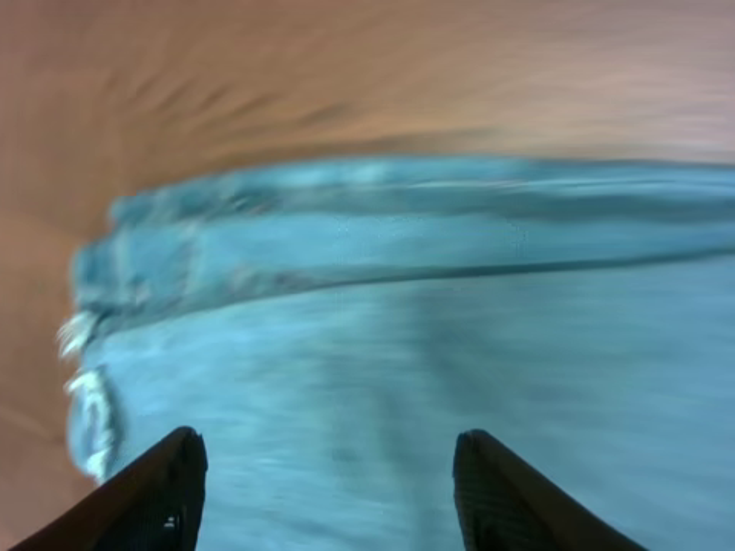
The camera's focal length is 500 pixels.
Operator: How far in the gripper's pointing direction does the jeans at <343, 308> lie beyond the fingertips in centimetres?
Robot: 14 cm
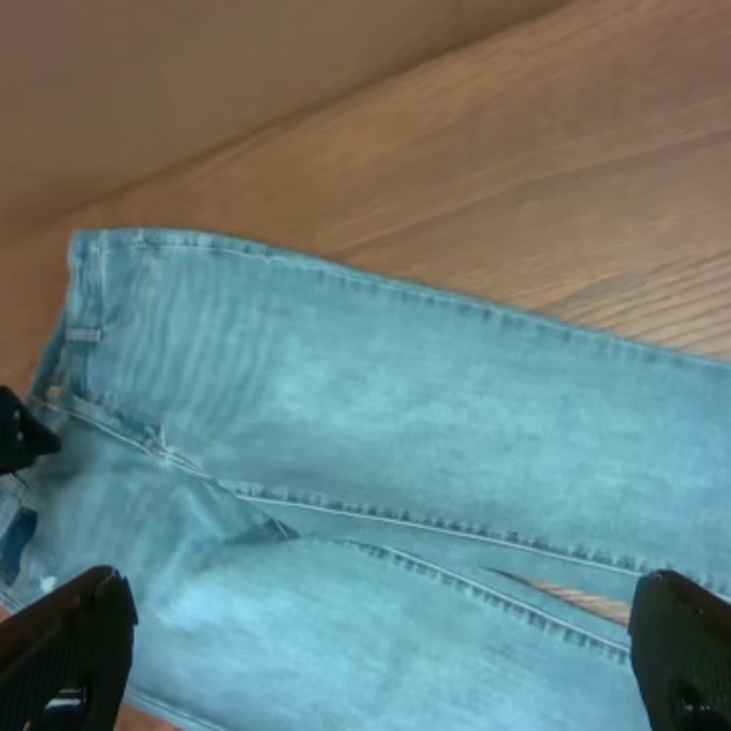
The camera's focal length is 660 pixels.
Operator: How far in the gripper's pointing direction does the jeans at <366, 447> lie beyond the fingertips in centimetres?
Robot: 39 cm
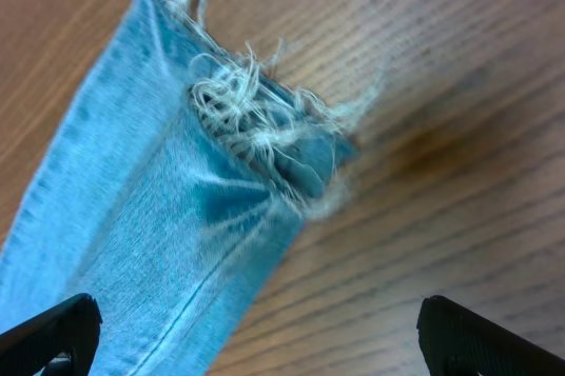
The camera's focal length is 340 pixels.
Operator: How far in the gripper's pointing direction does the jeans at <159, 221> lie beyond the fingertips in centimetres?
Robot: 9 cm
